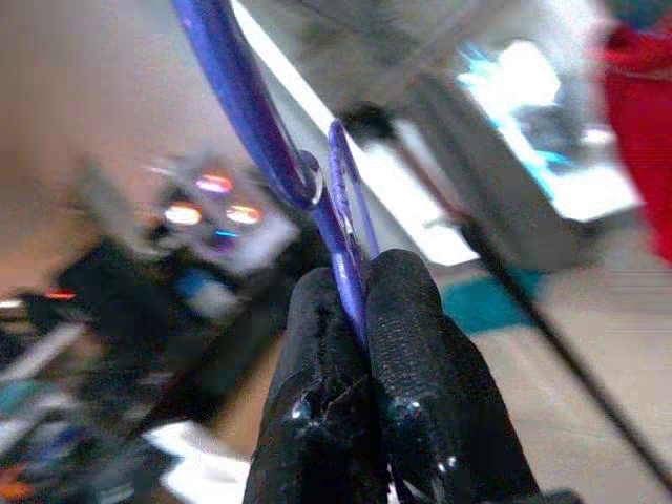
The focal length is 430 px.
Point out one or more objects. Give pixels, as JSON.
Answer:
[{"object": "purple hanger", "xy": [252, 106]}]

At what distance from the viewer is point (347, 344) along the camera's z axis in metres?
0.068

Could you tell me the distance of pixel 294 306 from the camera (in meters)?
0.079

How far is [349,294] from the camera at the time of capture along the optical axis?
0.075 metres

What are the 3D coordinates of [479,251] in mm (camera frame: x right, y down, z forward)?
(166, 2, 513)

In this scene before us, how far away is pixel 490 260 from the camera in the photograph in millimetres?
520

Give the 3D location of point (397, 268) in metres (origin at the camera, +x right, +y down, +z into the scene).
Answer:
(0.011, 0.004, 0.083)

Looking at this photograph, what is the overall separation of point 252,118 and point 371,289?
0.122 ft

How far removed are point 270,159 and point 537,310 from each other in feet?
1.881

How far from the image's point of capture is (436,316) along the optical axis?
7.1 centimetres

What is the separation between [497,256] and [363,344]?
0.522 metres

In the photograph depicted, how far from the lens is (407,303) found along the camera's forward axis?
7.2 cm

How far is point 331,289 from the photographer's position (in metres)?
0.078

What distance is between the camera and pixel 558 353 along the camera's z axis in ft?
1.876
